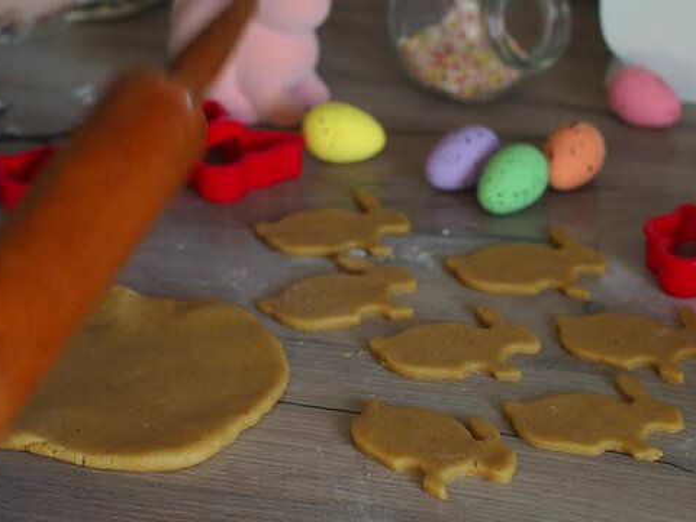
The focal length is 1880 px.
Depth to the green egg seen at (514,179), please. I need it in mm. I'd estimate 885 millimeters.
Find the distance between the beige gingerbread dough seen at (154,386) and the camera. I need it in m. The depth is 0.782 meters.
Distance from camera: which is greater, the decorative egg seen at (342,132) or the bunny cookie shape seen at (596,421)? The decorative egg is more distant.
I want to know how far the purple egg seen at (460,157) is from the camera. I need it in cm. That's 90.5 centimeters.
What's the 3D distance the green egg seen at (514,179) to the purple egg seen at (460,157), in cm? It comes to 3.3 centimeters.
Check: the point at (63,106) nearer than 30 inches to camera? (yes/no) no
